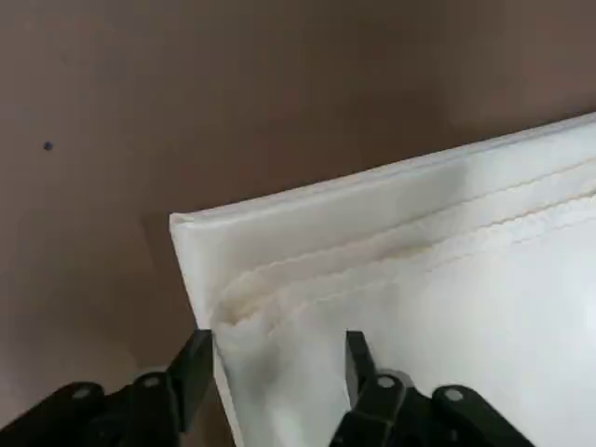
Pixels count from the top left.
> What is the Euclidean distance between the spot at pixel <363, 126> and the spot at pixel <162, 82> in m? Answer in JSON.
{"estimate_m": 0.092}
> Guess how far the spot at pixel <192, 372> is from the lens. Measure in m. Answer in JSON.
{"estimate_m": 0.119}
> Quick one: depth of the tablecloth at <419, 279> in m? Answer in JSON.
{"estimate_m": 0.181}
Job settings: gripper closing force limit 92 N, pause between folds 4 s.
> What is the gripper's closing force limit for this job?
92 N
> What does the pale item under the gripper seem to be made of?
It seems to be made of fabric.
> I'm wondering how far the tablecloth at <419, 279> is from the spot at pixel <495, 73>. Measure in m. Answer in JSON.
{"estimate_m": 0.112}
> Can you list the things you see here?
A folded white cloth, a brown surface with a small dark spot, and two black gripper fingers.
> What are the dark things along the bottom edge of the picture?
They are the black fingers of a gripper.
